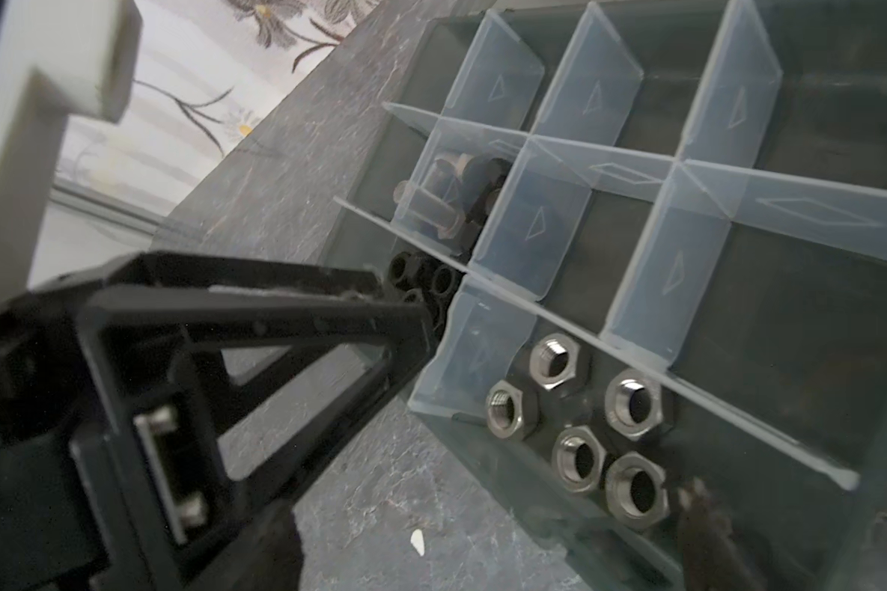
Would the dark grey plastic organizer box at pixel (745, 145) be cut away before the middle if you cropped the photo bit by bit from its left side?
no
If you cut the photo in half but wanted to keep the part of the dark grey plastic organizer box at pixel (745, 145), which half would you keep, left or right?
right
